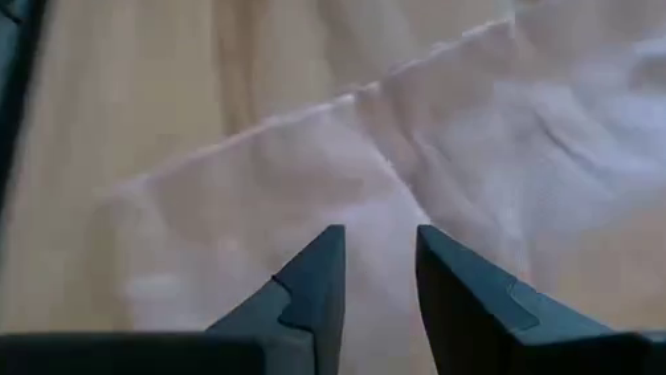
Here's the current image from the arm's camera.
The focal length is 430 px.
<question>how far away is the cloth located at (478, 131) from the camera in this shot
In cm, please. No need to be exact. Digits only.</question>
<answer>16</answer>
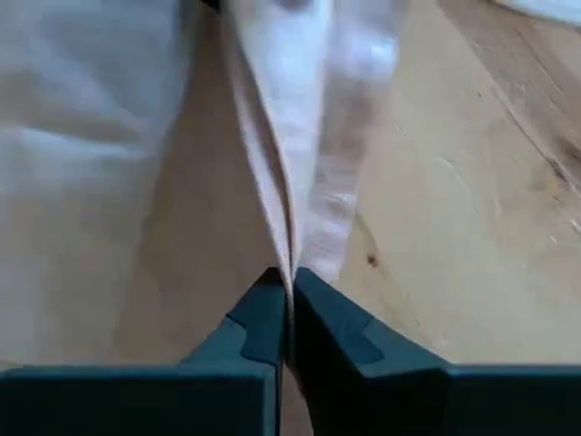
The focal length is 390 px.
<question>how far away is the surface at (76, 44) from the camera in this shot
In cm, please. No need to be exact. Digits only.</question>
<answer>18</answer>
